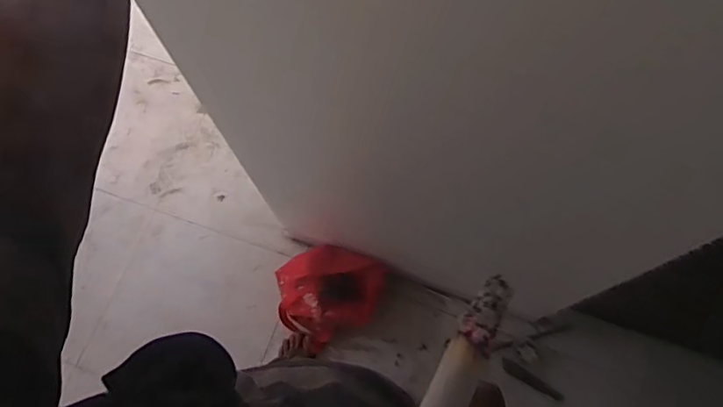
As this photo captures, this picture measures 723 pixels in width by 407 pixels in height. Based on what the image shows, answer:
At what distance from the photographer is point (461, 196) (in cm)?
114.9

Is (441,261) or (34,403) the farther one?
(441,261)

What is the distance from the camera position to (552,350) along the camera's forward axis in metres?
1.438

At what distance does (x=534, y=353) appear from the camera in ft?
4.804

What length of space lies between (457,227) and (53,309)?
0.966m

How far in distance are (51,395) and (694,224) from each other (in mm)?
782

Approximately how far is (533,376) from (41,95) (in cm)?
146.2

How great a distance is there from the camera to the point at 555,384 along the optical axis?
143.6 centimetres

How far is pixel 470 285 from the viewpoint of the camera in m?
1.240

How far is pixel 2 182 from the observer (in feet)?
0.958

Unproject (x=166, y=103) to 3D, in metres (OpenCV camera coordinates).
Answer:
(-0.679, -0.346, 1.812)

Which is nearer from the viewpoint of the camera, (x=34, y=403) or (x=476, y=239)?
(x=34, y=403)

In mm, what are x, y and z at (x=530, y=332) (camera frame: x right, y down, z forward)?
(475, 362, 1466)

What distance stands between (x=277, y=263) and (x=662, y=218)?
1.076m

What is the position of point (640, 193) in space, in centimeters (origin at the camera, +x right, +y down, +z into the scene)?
(44.4, -1.6, 82.7)

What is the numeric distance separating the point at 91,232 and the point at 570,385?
1.476 m

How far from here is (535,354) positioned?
1463 mm

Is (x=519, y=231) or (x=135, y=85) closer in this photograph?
(x=519, y=231)

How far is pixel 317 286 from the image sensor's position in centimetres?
142.9

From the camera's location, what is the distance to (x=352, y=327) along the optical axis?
145.0 centimetres

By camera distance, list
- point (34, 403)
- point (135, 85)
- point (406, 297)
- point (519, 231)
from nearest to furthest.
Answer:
point (34, 403) → point (519, 231) → point (406, 297) → point (135, 85)

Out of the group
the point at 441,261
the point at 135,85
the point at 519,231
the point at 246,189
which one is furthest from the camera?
the point at 135,85

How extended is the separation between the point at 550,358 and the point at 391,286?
0.486 m
